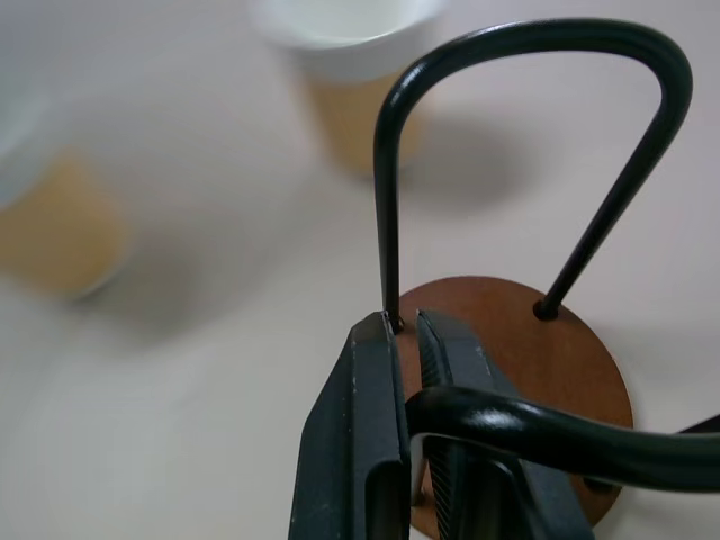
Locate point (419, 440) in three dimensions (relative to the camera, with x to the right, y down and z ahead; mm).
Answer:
(10, 26, 69)

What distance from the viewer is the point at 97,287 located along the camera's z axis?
0.225 metres

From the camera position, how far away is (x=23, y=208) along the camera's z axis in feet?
0.574

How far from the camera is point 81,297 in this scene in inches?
8.91

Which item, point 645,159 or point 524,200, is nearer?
point 645,159

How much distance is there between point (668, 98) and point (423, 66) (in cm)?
4.6

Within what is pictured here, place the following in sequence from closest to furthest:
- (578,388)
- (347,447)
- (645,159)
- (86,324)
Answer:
1. (347,447)
2. (645,159)
3. (578,388)
4. (86,324)

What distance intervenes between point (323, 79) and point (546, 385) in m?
0.152

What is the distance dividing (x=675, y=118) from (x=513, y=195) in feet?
0.477

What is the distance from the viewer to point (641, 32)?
0.227 feet

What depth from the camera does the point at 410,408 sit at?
0.068 meters

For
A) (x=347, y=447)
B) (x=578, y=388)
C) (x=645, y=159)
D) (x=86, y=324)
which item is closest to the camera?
(x=347, y=447)

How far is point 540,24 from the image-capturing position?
0.069m

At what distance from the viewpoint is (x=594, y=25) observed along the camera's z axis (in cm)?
6.8

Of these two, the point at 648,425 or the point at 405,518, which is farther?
the point at 648,425

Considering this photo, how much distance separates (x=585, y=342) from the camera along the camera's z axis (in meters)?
0.163

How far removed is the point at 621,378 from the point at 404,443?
0.136 meters

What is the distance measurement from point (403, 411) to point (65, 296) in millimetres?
219

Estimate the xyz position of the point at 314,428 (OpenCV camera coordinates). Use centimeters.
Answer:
(-0.6, 2.4, 6.7)

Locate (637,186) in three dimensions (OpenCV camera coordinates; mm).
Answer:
(63, -19, 98)

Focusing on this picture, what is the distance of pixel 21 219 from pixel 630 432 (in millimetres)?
213

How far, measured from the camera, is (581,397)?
15.1cm

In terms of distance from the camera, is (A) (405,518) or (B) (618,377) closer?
(A) (405,518)
